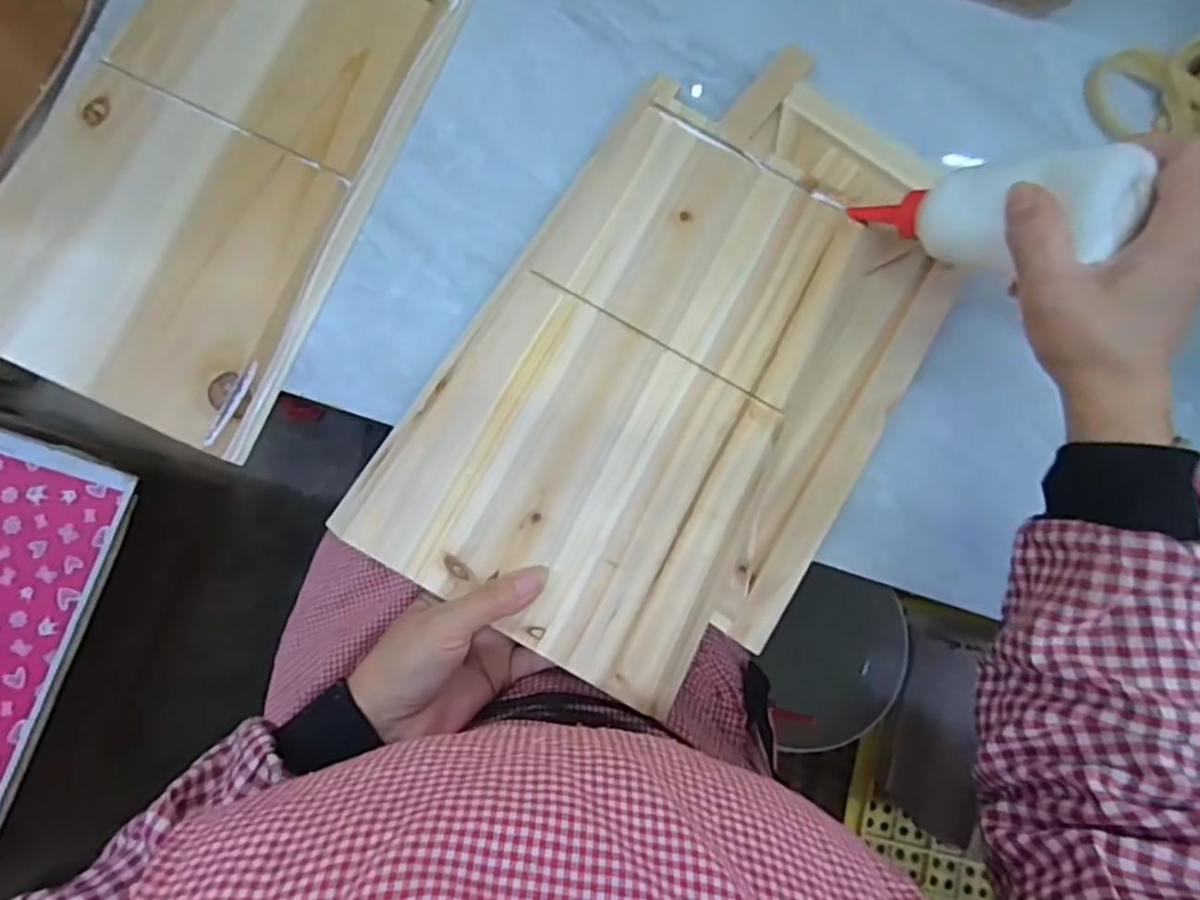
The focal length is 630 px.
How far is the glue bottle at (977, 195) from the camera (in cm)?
35.4
